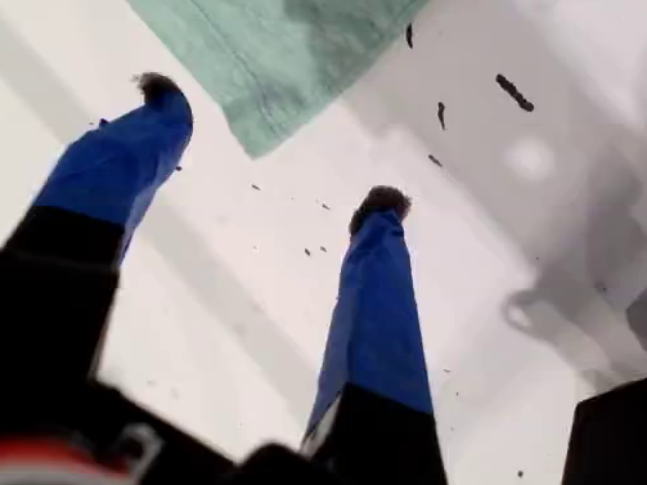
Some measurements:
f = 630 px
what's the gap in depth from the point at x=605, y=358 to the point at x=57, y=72 6.6 cm
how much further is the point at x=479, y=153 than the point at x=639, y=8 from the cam 4.5 cm
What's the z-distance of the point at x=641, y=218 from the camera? 19.8 cm
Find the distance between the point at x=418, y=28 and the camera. 20.1 cm
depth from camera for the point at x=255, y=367 34.0 cm
